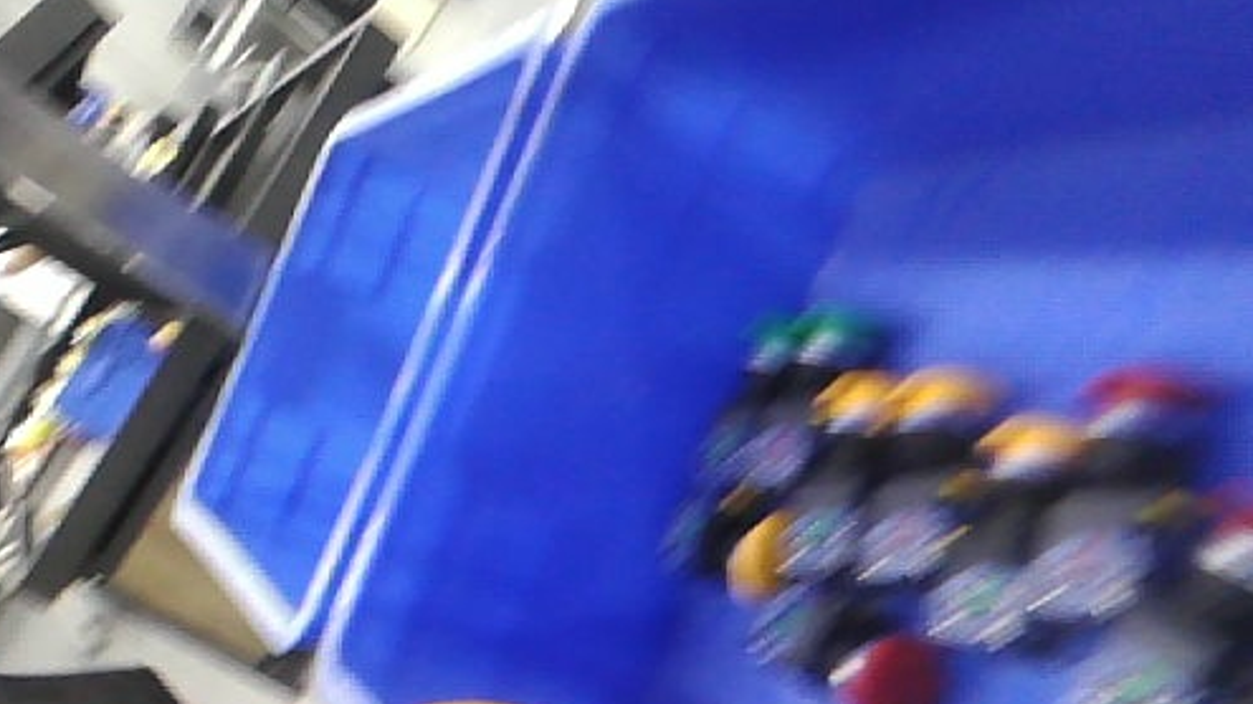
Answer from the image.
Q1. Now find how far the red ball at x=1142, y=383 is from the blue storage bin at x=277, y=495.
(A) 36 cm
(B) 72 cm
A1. (B)

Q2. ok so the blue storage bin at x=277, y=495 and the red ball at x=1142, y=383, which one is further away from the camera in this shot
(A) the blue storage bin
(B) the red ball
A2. (A)

